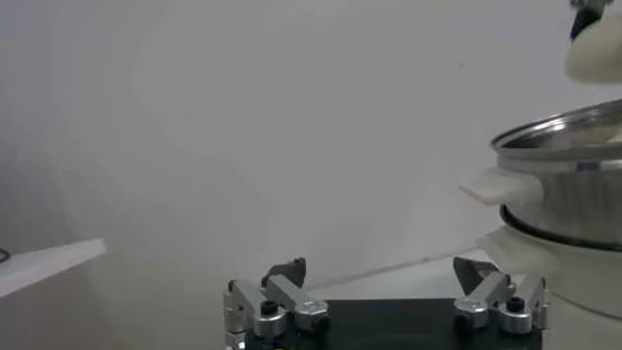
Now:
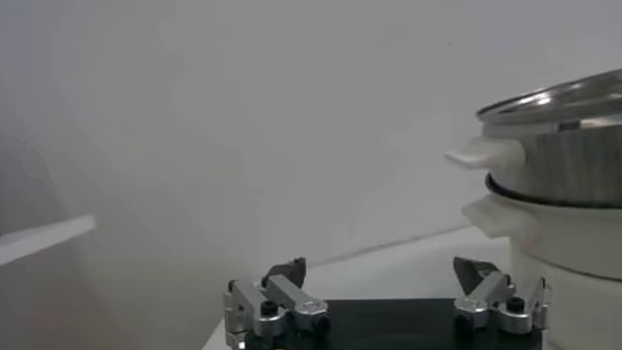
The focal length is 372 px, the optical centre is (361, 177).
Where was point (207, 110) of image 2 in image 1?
[217, 130]
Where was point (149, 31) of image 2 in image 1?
[162, 53]
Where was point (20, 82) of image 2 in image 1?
[36, 103]
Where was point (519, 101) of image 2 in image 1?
[534, 127]
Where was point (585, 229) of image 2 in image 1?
[606, 271]
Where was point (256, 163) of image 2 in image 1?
[266, 183]
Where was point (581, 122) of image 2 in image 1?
[601, 163]
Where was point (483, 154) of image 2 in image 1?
[500, 189]
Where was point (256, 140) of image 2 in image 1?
[266, 161]
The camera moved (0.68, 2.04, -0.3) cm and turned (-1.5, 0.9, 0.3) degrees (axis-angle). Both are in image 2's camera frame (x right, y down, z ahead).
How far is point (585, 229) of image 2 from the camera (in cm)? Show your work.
Same point in image 1: (606, 271)
Lens distortion: small
Without the rotation = (606, 271) rotated by (1.5, -0.9, -0.3) degrees = (597, 259)
Disparity in y = 259 - 229 = 30 px
Pixels from centre = 259 - 177 = 82 px
Depth = (focal length × move down - pixels from centre × move ahead) / disparity = (372 × 2.04 - 82 × (-0.3)) / 30 = (758.88 - (-24.6)) / 30 = 783.48 / 30 = 26.1 cm
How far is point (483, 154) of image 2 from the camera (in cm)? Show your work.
Same point in image 1: (500, 189)
Lens distortion: small
Without the rotation = (500, 189) rotated by (1.5, -0.9, -0.3) degrees = (493, 179)
Disparity in y = 179 - 154 = 25 px
Pixels from centre = 179 - 177 = 2 px
Depth = (focal length × move down - pixels from centre × move ahead) / disparity = (372 × 2.04 - 2 × (-0.3)) / 25 = (758.88 - (-0.6)) / 25 = 759.48 / 25 = 30.4 cm
